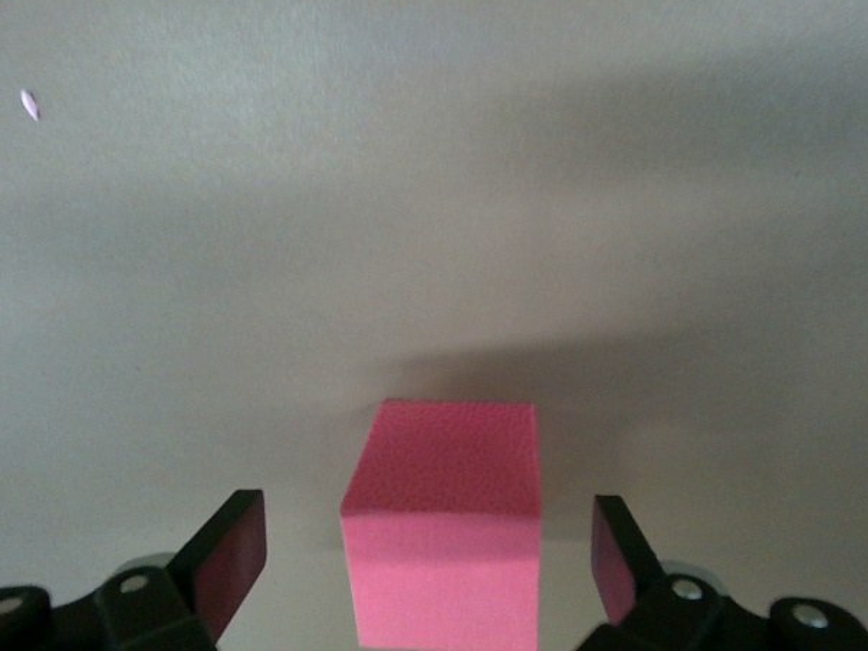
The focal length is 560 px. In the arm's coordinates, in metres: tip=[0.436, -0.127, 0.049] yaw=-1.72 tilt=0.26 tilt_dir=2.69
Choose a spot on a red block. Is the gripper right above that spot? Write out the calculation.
Red block: at (443, 525)
Spot straight below the gripper: (430, 520)
Gap right in the picture: about 0.004 m
Gap up in the picture: about -0.001 m
Picture right, in the arm's axes = (cos(yaw), sin(yaw)) = (cos(-1.72), sin(-1.72)) = (-0.149, -0.989)
Picture up, in the arm's axes = (-sin(yaw), cos(yaw)) = (0.989, -0.149)
Move = gap right * picture right + gap up * picture up = 0.004 * (-0.149, -0.989) + (-0.001) * (0.989, -0.149) = (-0.002, -0.004) m
Goal = tip + move = (0.436, -0.127) + (-0.002, -0.004) = (0.434, -0.131) m
Distance to move = sqrt((-0.002)^2 + (-0.004)^2) = 0.004 m
Lined up (within 0.02 m)? 0.004 < 0.02, so yes
